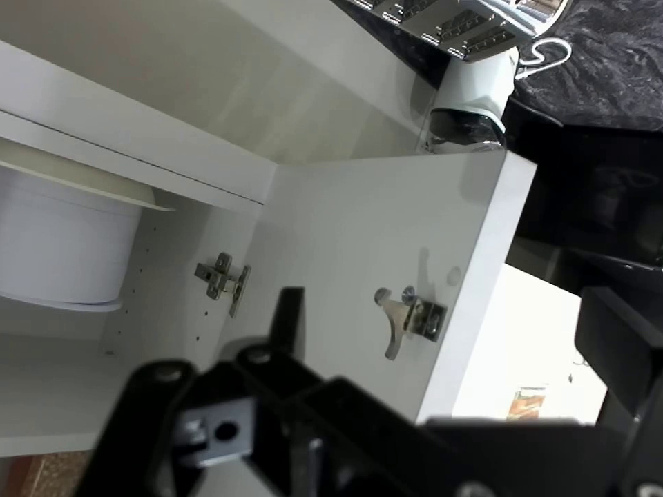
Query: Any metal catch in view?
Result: yes
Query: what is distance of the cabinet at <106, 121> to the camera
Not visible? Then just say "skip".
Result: approximately 0.464 meters
